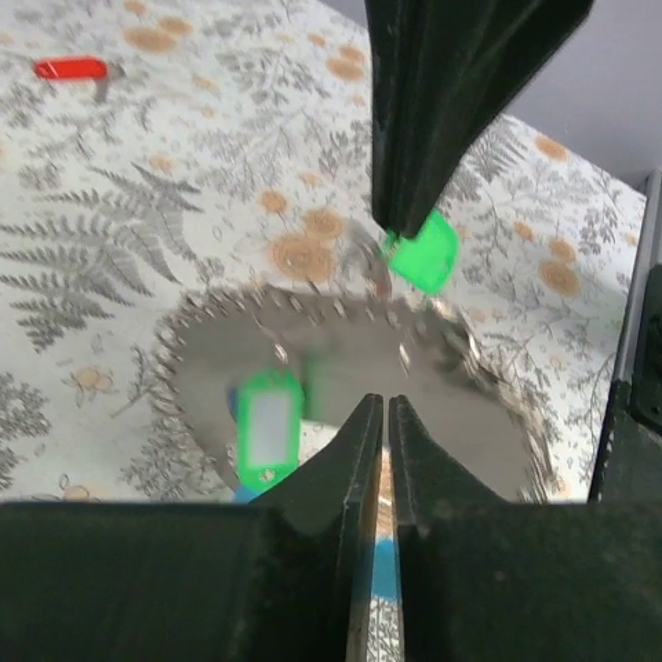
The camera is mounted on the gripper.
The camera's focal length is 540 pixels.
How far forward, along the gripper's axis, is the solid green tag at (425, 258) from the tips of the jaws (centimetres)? 3
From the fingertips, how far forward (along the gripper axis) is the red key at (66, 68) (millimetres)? 325
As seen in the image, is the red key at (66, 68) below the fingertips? no
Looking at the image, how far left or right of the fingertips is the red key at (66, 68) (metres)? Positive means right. -0.24
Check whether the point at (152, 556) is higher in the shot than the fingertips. no
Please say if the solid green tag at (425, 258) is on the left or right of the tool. right
